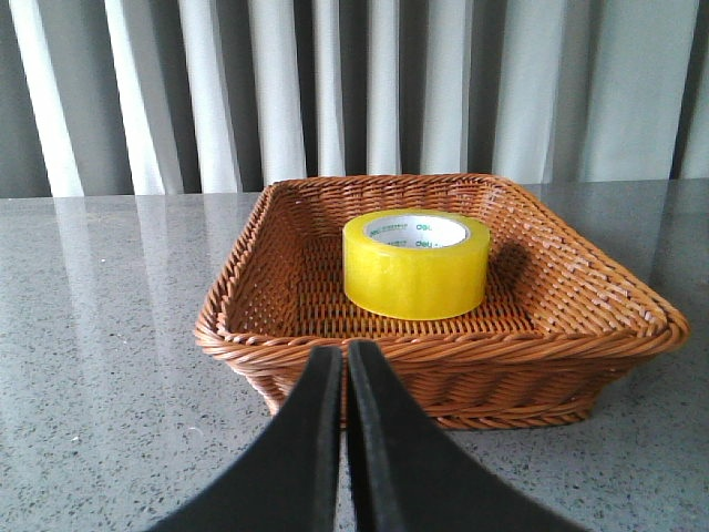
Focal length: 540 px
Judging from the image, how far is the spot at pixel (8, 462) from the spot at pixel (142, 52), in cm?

56.8

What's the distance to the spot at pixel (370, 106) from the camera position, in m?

0.752

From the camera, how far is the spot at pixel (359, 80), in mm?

756

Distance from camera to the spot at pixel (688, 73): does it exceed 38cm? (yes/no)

yes

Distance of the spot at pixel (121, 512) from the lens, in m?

0.251

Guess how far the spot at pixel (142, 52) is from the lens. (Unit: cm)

71.1

